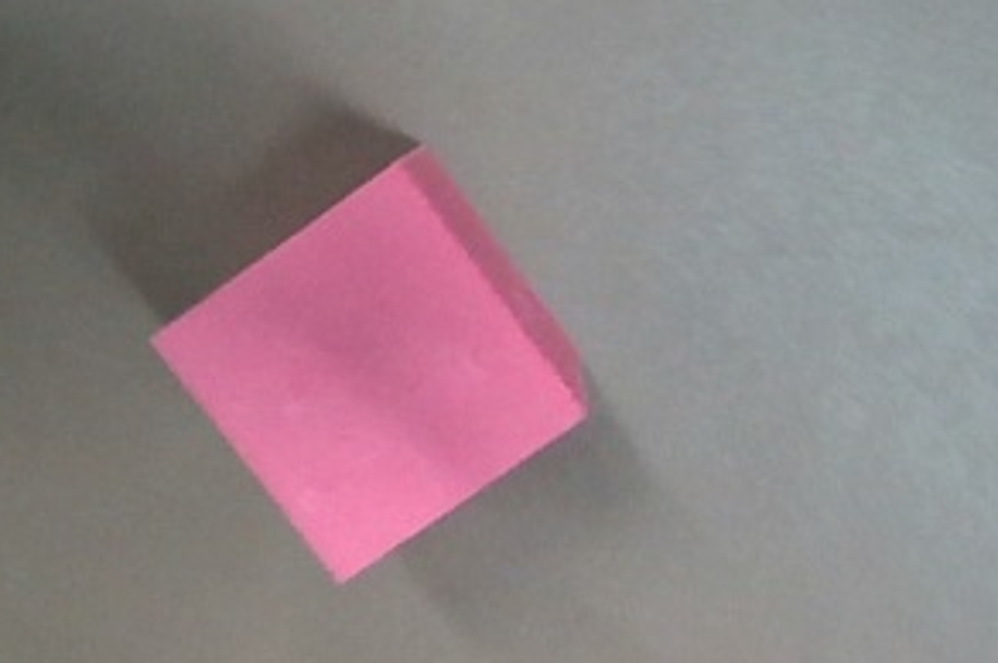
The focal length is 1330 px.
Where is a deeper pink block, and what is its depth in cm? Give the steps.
Position in the image: (377, 363)
Edge pixels: (289, 241), (471, 493)
Size in the image = √((471 - 289)² + (493 - 241)²) = 311 px
True size ≈ 5.8 cm
Distance = focal length × true size / size in the image = 1330 × 5.8 / 311 = 24.8 cm
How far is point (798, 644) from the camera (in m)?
0.318
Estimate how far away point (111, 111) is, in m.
0.299
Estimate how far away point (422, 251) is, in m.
0.244
